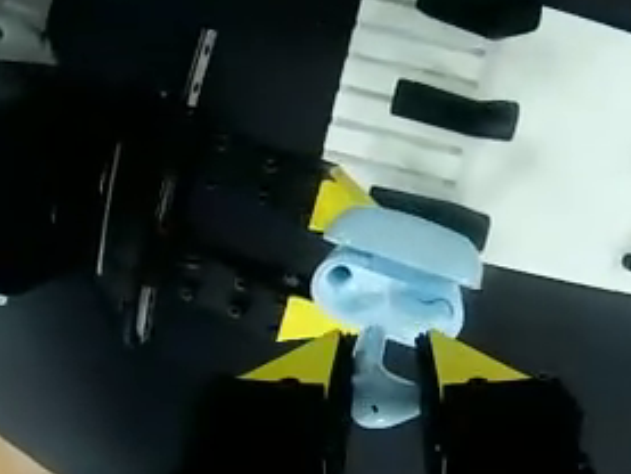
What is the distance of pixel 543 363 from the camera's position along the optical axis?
27.5cm

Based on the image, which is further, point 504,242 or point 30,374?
point 30,374

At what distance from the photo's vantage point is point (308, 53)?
0.279m

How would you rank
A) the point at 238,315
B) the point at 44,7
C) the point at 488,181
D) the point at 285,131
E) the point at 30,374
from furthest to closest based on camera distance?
the point at 30,374, the point at 44,7, the point at 285,131, the point at 488,181, the point at 238,315

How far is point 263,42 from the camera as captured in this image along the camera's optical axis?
28.4 centimetres

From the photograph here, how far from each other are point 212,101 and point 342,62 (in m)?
0.087

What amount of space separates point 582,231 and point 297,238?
17.2 centimetres

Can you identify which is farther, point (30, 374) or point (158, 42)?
point (30, 374)

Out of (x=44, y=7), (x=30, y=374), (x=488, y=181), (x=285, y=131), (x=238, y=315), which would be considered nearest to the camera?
(x=238, y=315)

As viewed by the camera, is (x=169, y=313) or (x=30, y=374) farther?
(x=30, y=374)

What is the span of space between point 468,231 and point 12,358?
1.349 ft

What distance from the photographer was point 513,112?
0.217 m

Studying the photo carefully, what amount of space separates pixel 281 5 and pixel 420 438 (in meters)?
0.297

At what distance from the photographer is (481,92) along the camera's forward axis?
9.98 inches

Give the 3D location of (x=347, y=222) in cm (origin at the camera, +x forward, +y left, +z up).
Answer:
(14.2, -0.9, 0.4)

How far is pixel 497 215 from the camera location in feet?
0.862

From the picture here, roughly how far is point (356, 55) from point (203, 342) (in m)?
0.214

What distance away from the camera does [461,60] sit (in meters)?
0.253

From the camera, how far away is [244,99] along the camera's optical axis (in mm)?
292

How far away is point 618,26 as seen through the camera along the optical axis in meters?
0.231

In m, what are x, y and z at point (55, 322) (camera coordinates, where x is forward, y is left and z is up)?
(0.355, 0.217, -0.077)

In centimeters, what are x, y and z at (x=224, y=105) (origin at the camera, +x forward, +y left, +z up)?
(29.6, 6.0, 8.1)

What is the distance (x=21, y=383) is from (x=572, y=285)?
466 millimetres
